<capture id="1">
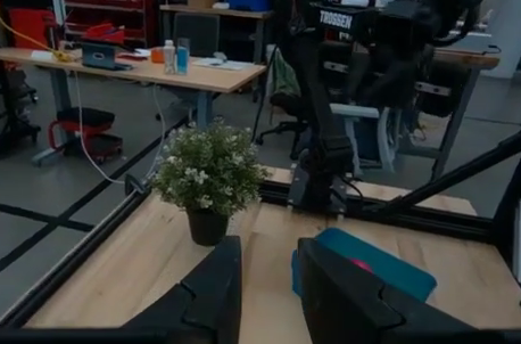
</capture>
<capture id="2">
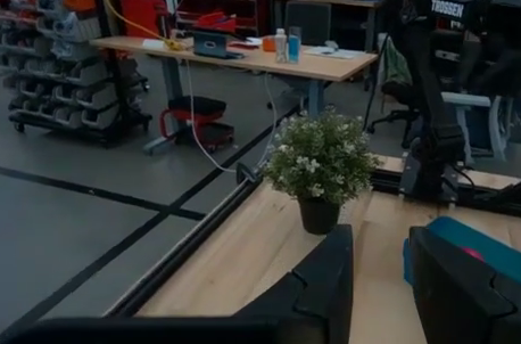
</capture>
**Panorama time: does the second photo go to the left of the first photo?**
Yes

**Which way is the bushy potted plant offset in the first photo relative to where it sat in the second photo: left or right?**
Left

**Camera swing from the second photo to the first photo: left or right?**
Right

